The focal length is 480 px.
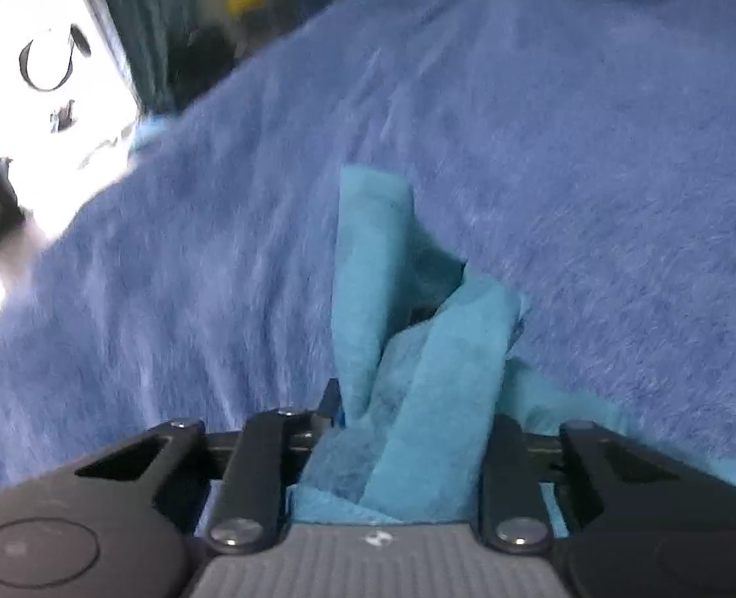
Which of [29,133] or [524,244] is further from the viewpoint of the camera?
[29,133]

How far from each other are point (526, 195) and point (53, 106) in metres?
4.528

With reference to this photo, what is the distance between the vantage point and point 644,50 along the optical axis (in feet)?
2.665

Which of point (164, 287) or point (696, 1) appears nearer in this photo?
point (164, 287)

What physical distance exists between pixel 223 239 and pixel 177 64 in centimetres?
234.7

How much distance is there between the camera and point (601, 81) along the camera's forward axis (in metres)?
0.738

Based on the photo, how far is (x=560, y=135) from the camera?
64.1cm

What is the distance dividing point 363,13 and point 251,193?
618 mm

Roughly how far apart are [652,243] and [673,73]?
536mm

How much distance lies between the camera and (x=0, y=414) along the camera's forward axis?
19.71 inches

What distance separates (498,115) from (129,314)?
0.624 metres

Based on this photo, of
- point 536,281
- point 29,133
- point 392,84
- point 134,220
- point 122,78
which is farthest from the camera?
point 29,133

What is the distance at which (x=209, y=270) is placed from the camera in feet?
2.006

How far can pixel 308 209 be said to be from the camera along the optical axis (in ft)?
2.144

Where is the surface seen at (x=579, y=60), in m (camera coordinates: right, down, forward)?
(0.421, -0.472, 0.818)

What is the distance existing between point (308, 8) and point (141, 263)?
6.733ft

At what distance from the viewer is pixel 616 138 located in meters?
0.591

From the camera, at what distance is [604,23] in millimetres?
950

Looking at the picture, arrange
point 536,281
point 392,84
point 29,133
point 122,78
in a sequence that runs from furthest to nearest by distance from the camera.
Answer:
point 29,133
point 122,78
point 392,84
point 536,281

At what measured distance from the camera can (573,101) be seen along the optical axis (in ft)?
2.321

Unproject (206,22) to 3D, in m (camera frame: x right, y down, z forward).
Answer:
(-1.008, -1.691, 2.527)

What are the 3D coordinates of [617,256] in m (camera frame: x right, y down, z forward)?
(0.253, -0.041, 0.446)

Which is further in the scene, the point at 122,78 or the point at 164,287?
the point at 122,78
